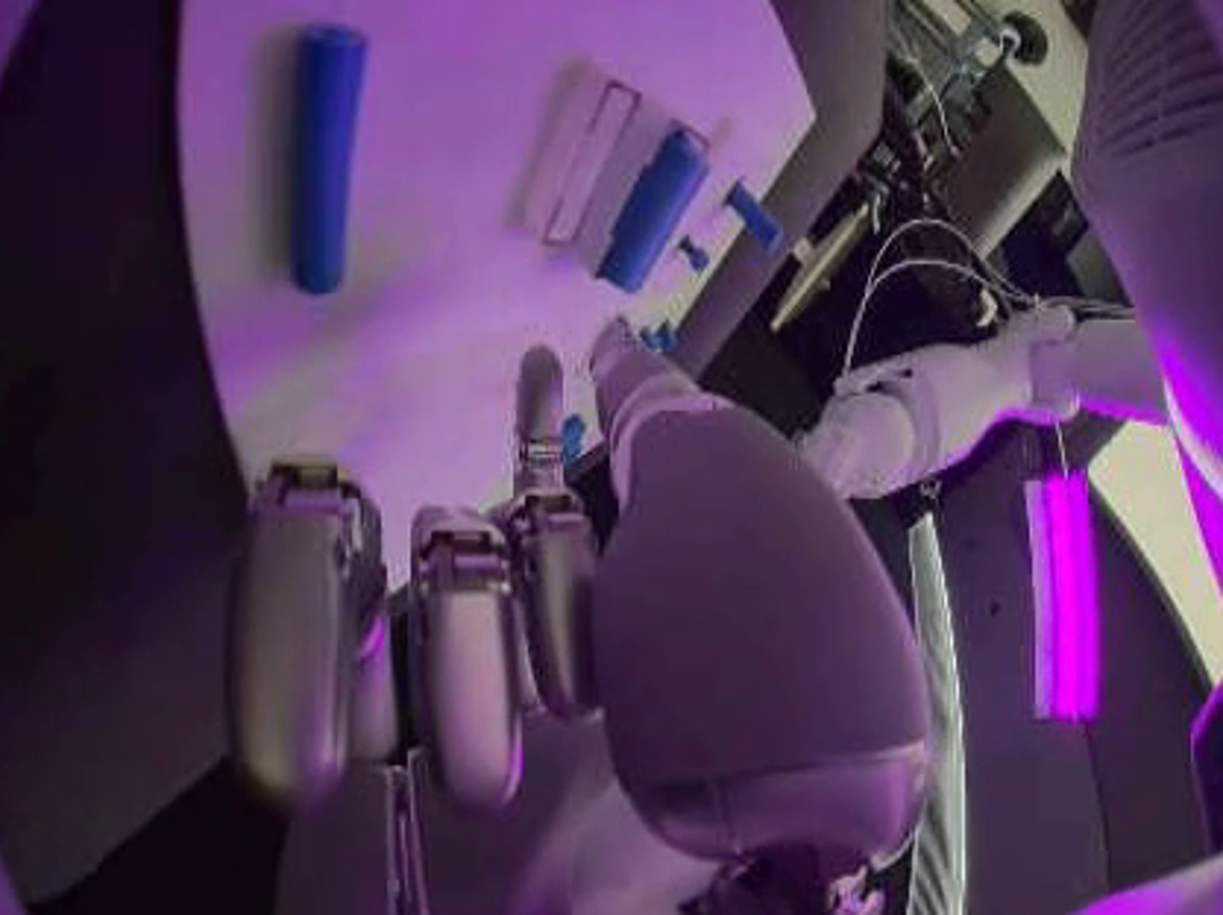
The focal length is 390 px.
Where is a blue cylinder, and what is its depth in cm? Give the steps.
Pixel: (676, 174)
Opposite edges: (610, 282), (694, 138)
Size in pixels = √((694 − 610)² + (282 − 138)²) = 167 px
True size ≈ 6.2 cm
Depth = focal length × true size / size in pixels = 390 × 6.2 / 167 = 14.5 cm
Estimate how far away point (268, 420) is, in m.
0.10
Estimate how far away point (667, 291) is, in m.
0.29
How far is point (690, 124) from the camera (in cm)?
16.2
